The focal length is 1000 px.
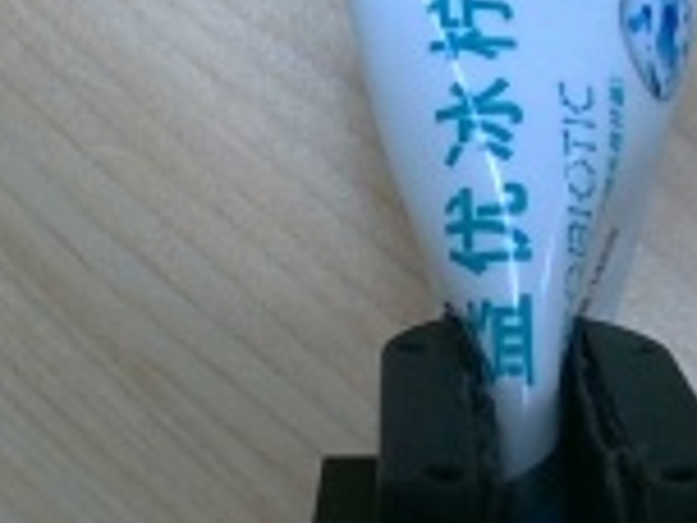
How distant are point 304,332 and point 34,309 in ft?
0.121

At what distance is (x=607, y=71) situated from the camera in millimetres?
90

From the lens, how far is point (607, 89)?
90mm

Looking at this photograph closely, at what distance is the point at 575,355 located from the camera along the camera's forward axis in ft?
0.311

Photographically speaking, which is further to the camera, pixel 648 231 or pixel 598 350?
pixel 648 231

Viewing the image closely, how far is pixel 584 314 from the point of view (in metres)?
0.098

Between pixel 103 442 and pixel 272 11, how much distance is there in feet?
0.209

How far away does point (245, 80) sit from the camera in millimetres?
142

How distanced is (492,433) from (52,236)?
0.076 metres

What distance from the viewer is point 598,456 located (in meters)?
0.081

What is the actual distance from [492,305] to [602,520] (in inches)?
0.87

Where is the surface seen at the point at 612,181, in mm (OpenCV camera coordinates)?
(24, -7, 91)

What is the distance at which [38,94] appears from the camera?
0.143 metres

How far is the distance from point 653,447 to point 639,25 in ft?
0.127

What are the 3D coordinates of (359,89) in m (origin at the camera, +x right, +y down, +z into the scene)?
(0.002, -0.024, 0.141)

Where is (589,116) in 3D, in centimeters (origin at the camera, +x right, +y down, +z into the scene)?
(2.2, -1.3, 9.0)

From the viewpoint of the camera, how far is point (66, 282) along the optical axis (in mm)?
140

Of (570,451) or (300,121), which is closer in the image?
(570,451)

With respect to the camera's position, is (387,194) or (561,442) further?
(387,194)

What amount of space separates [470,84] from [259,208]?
55 mm

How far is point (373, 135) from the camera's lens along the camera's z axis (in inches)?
5.53
